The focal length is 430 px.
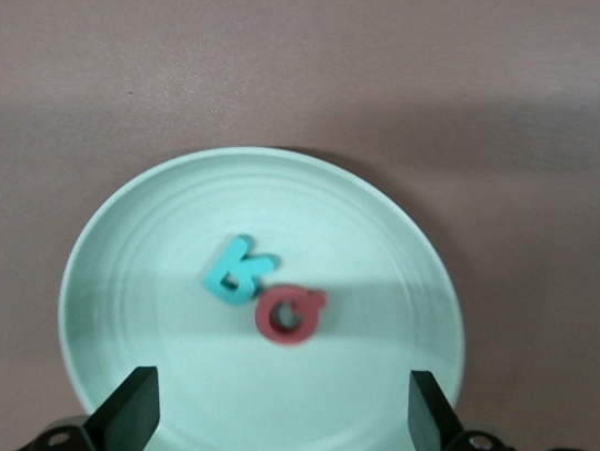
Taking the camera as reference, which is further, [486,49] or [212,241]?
[212,241]

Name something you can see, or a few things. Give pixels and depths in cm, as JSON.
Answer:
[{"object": "teal letter", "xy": [238, 268], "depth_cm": 21.4}, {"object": "mint green plate", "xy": [396, 237], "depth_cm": 19.6}]

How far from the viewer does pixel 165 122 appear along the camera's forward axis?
0.211 metres

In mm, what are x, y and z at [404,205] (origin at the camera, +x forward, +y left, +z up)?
(209, -51, 10)

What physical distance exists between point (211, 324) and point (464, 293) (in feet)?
0.442

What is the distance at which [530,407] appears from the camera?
22.8 centimetres

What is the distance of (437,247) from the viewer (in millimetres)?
212

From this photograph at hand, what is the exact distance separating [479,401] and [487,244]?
9.1 cm

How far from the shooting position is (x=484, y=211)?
0.672 feet

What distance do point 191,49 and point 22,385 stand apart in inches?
8.83

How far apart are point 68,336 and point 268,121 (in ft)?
0.488

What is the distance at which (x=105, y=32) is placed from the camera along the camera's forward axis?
8.02 inches

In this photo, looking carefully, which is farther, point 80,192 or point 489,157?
point 80,192

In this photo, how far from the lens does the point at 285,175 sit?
0.196 meters

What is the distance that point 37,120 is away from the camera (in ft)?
0.716

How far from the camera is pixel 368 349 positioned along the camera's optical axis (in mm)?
223

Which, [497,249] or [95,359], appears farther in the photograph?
[95,359]

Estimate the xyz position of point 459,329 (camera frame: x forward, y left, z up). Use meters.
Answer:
(0.193, -0.074, -0.048)
